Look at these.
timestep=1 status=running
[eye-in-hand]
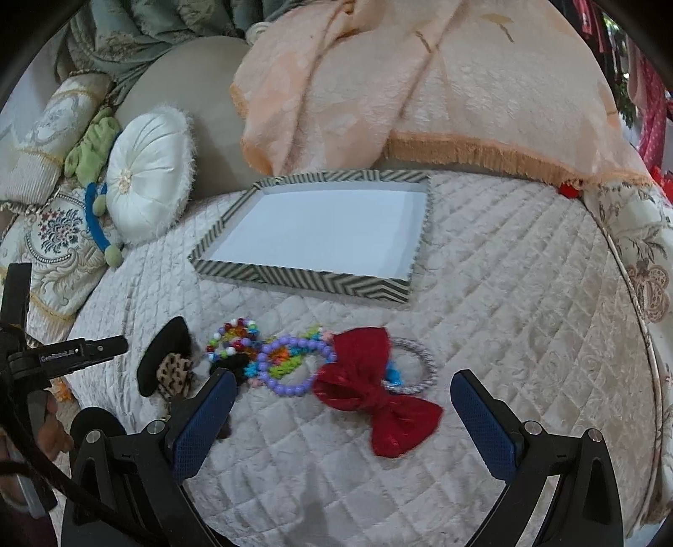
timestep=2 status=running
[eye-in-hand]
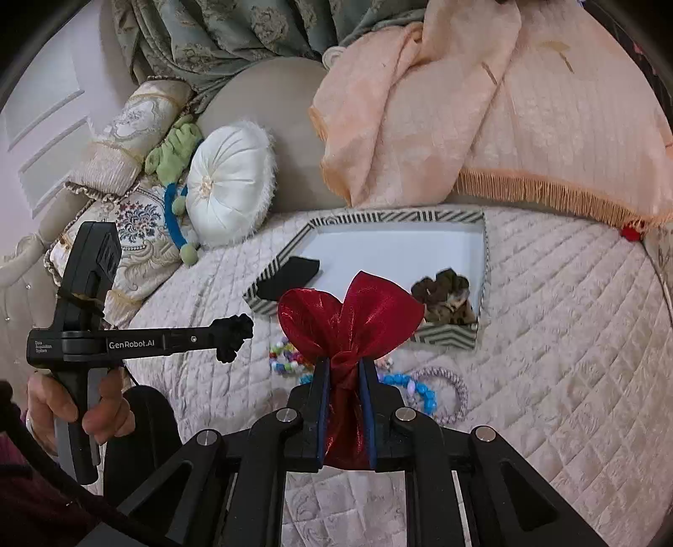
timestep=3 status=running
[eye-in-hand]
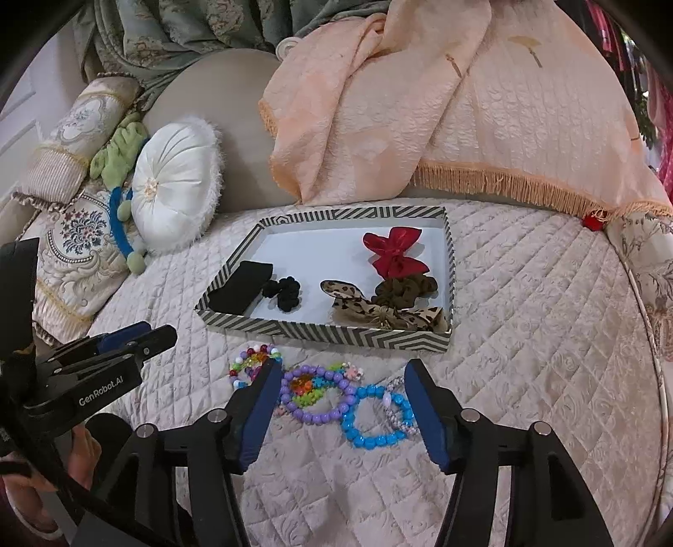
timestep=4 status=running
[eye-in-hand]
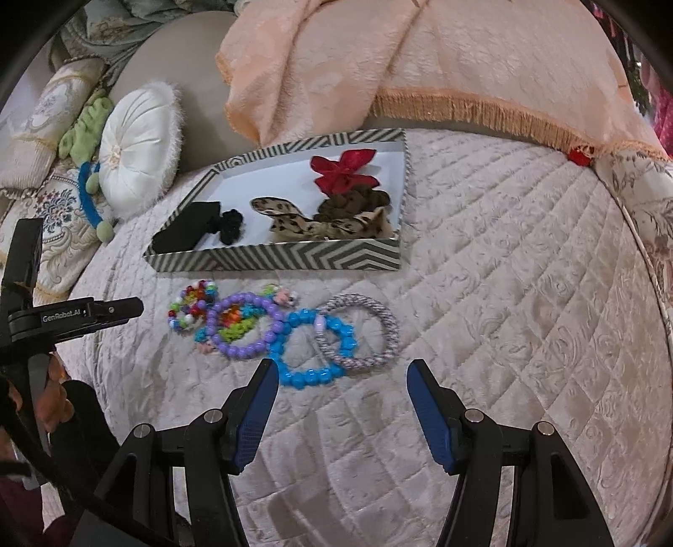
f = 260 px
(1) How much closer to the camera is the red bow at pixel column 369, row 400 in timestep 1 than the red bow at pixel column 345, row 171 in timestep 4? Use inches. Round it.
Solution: 4 inches.
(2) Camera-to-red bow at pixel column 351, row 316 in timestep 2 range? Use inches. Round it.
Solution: 5 inches.
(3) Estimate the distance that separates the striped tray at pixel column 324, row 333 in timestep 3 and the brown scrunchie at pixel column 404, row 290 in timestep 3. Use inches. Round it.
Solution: 4 inches.
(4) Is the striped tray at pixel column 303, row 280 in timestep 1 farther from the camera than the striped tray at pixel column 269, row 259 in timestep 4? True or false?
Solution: True.
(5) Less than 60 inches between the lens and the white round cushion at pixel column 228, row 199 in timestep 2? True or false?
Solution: True.
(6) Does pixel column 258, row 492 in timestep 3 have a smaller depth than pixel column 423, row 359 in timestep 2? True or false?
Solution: True.
